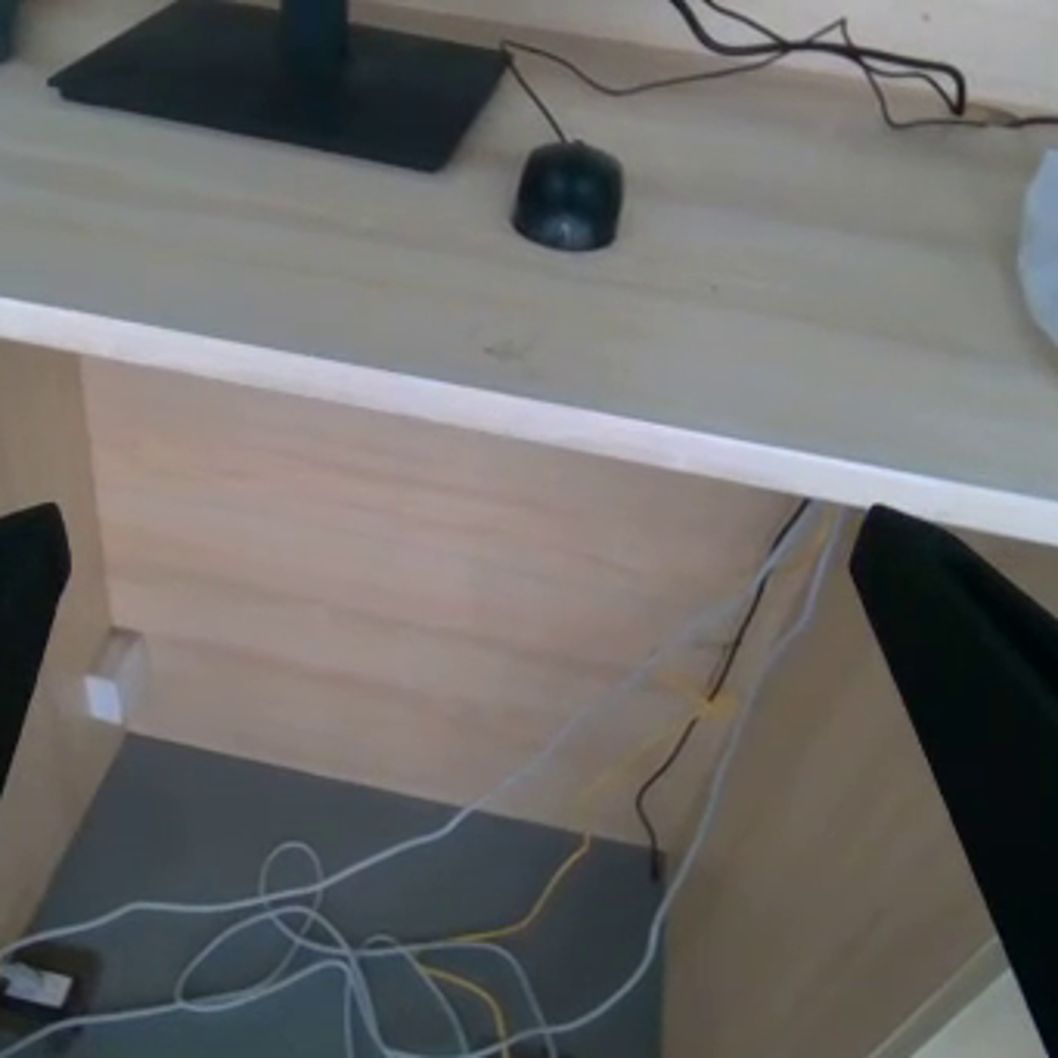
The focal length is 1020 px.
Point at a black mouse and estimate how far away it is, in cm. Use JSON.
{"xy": [569, 187], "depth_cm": 46.2}
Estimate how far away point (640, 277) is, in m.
0.45
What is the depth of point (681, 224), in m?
0.50
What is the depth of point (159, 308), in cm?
39.1
